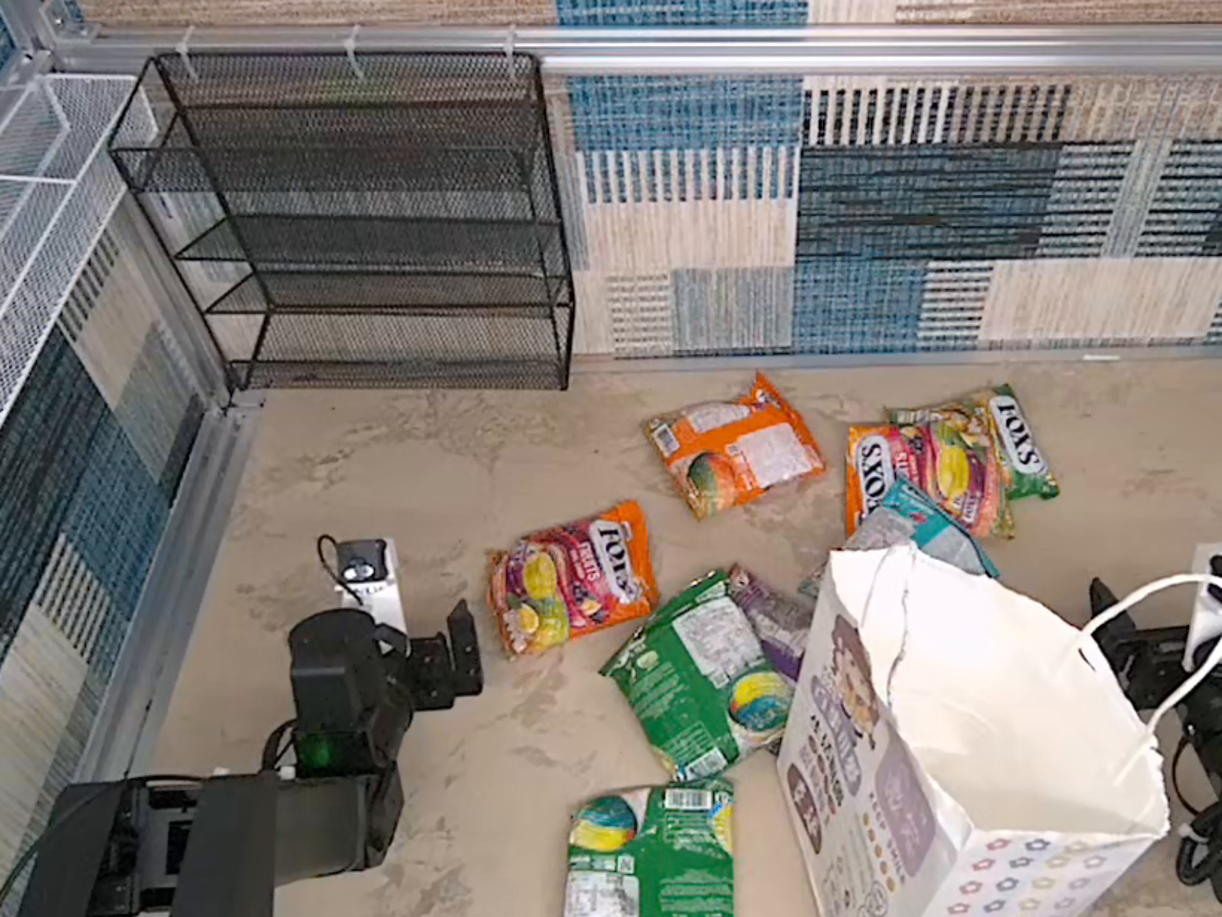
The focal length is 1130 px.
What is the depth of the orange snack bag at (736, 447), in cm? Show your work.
Real span: about 14.1 cm
Endpoints: (672, 474), (800, 420)
Span in the image = sqrt((800 - 672)^2 + (474 - 420)^2) = 139 px
Depth = focal length * real span / span in the image = 1130 * 14.1 / 139 = 114.6 cm
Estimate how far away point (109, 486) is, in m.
1.057
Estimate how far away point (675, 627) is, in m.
0.959
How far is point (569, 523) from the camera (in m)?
1.075
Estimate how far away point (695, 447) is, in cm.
112.1
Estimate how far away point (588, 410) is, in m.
1.209
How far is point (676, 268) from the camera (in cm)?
119.0
